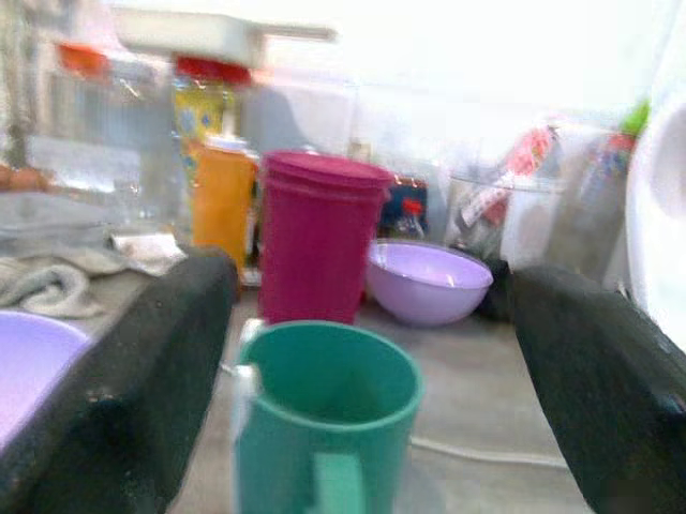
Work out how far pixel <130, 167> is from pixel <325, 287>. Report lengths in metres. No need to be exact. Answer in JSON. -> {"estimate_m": 0.45}
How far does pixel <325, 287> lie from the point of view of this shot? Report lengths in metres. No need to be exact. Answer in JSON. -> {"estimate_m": 0.33}
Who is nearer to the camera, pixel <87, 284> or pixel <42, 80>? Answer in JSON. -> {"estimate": "pixel <87, 284>"}
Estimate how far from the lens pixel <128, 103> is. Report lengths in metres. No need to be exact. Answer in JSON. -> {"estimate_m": 0.65}
